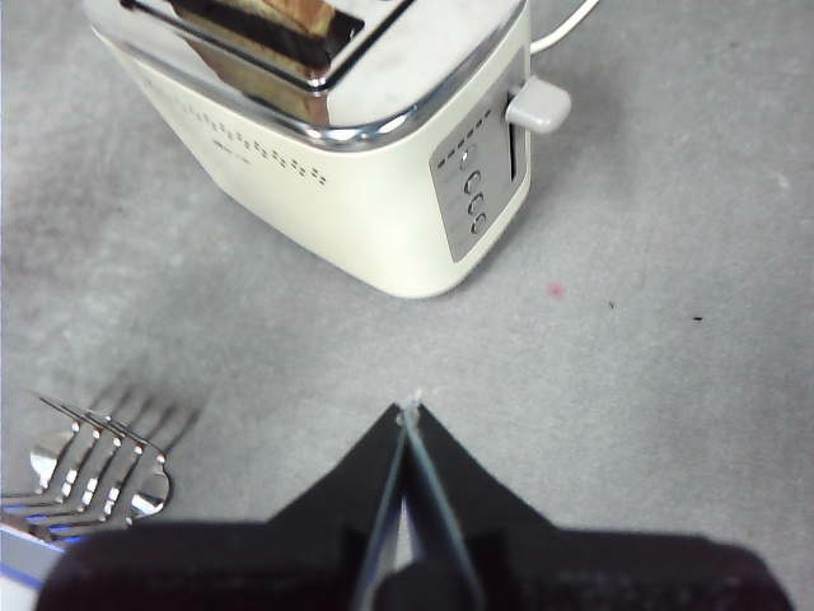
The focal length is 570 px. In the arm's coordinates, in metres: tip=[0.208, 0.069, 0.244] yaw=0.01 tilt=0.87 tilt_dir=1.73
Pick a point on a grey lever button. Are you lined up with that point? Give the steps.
Grey lever button: at (538, 105)
Spot straight below the gripper: (483, 535)
Offset right in the image ~ 0.047 m
Offset up in the image ~ 0.196 m
Image right, in the arm's axes = (cos(yaw), sin(yaw)) = (cos(0.01), sin(0.01)) = (1.000, 0.010)
Image up, in the arm's axes = (-sin(yaw), cos(yaw)) = (-0.010, 1.000)
Move = offset right * image right + offset up * image up = 0.047 * (1.000, 0.010) + 0.196 * (-0.010, 1.000) = (0.045, 0.196) m
Target = tip + move = (0.208, 0.069) + (0.045, 0.196) = (0.253, 0.265) m
Length of the move = sqrt(0.045**2 + 0.196**2) = 0.201 m
Lined up (within 0.02 m)? 0.201 >= 0.02, so no
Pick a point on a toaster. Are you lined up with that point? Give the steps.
Toaster: at (368, 190)
Spot straight below the gripper: (483, 535)
Offset right in the image ~ -0.041 m
Offset up in the image ~ 0.142 m
Image right, in the arm's axes = (cos(yaw), sin(yaw)) = (cos(0.01), sin(0.01)) = (1.000, 0.010)
Image up, in the arm's axes = (-sin(yaw), cos(yaw)) = (-0.010, 1.000)
Move = offset right * image right + offset up * image up = -0.041 * (1.000, 0.010) + 0.142 * (-0.010, 1.000) = (-0.042, 0.142) m
Target = tip + move = (0.208, 0.069) + (-0.042, 0.142) = (0.166, 0.211) m
Length of the move = sqrt((-0.042)**2 + 0.142**2) = 0.148 m
Lined up (within 0.02 m)? 0.148 >= 0.02, so no
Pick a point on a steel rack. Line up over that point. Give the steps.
Steel rack: at (89, 446)
Spot straight below the gripper: (483, 535)
Offset right in the image ~ -0.278 m
Offset up in the image ~ 0.063 m
Image right, in the arm's axes = (cos(yaw), sin(yaw)) = (cos(0.01), sin(0.01)) = (1.000, 0.010)
Image up, in the arm's axes = (-sin(yaw), cos(yaw)) = (-0.010, 1.000)
Move = offset right * image right + offset up * image up = -0.278 * (1.000, 0.010) + 0.063 * (-0.010, 1.000) = (-0.279, 0.060) m
Target = tip + move = (0.208, 0.069) + (-0.279, 0.060) = (-0.071, 0.129) m
Length of the move = sqrt((-0.279)**2 + 0.060**2) = 0.285 m
Lined up already (within 0.02 m)? 0.285 >= 0.02, so no
